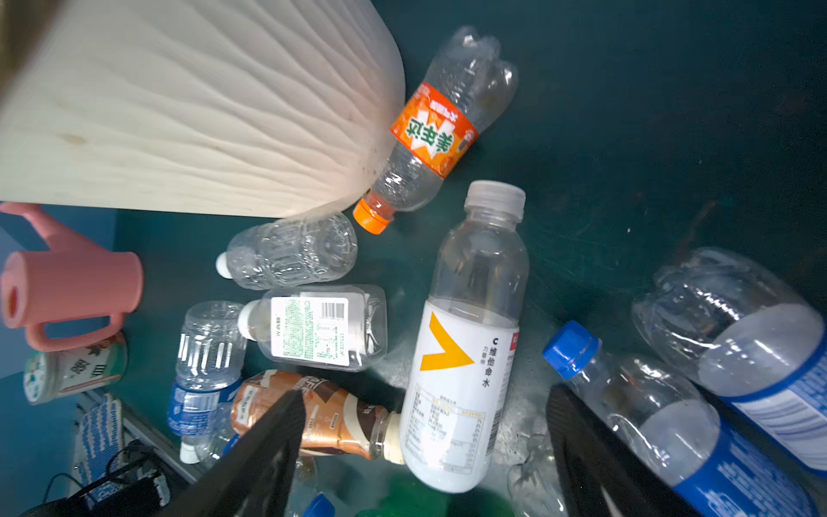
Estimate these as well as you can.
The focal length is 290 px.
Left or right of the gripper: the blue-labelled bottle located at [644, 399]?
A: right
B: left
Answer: A
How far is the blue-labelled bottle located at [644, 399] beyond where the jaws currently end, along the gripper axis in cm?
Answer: 4 cm
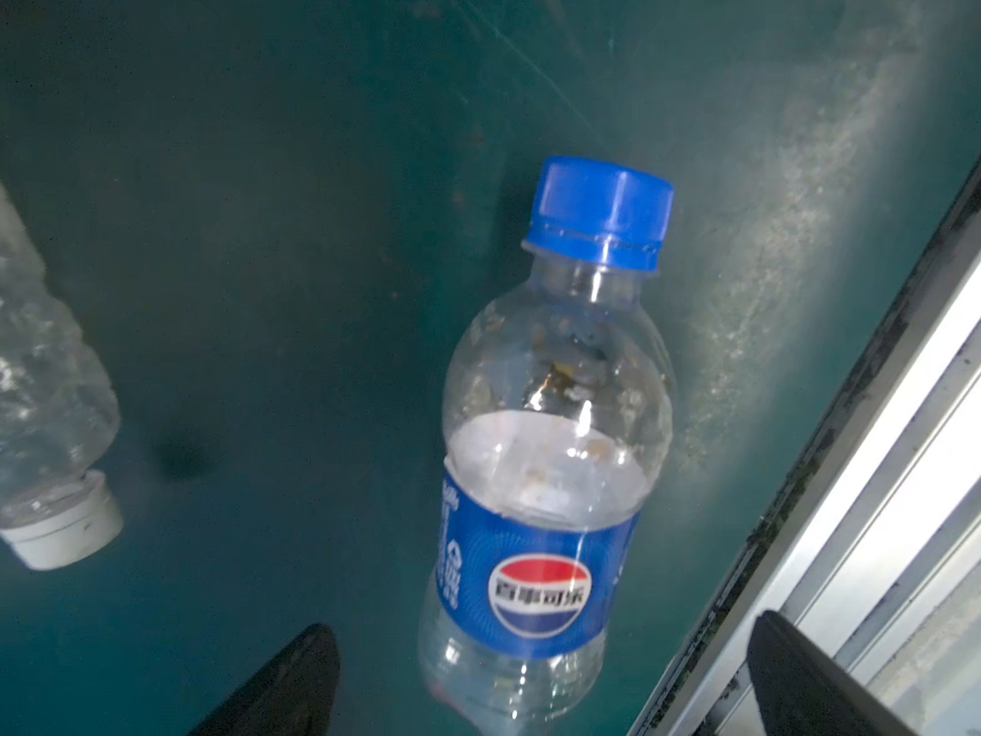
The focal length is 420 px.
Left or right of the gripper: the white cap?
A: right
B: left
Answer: B
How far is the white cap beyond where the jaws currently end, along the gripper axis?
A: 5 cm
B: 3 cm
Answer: A
